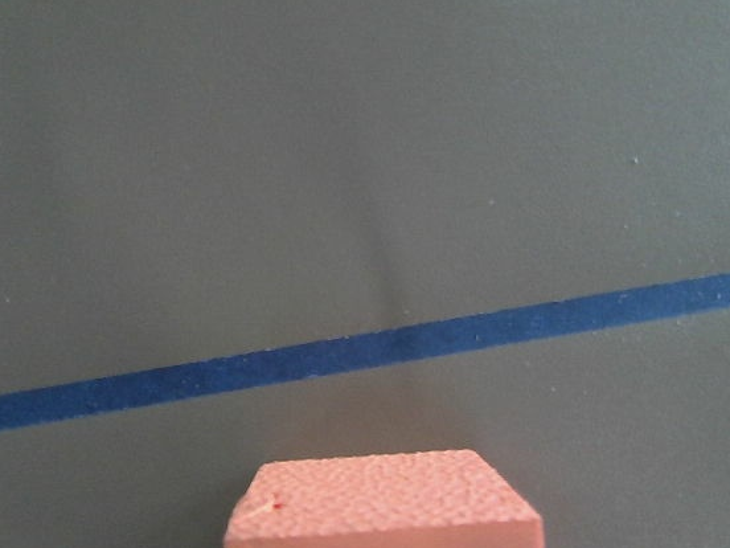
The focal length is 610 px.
[request] Verify: the spot at pixel (493, 523) has smaller depth from the camera than the spot at pixel (679, 17). (Y/N)
[reply] Y
[request] From the camera, how far is the spot at pixel (687, 299), in meters? Round it.
[reply] 0.17
[request] Tell me how far into the scene the spot at pixel (61, 182) sits, measured from the camera. Report lengths in meters. Round it.
[reply] 0.17
[request] Less than 0.3 metres between the lens and the spot at pixel (15, 522)? (Y/N)
[reply] Y
[request] Now find how far the spot at pixel (61, 182) is from the spot at pixel (687, 299). Report lengths in meters. Round it.
[reply] 0.18
[request] i need the depth for the spot at pixel (672, 232)
Report lengths in meters. Round it.
[reply] 0.18
[request] What's the depth to the spot at pixel (710, 311), in meters? Round it.
[reply] 0.17
[request] Between the spot at pixel (493, 523) and the spot at pixel (679, 17), what's the distance, in meters? Round it.
[reply] 0.15
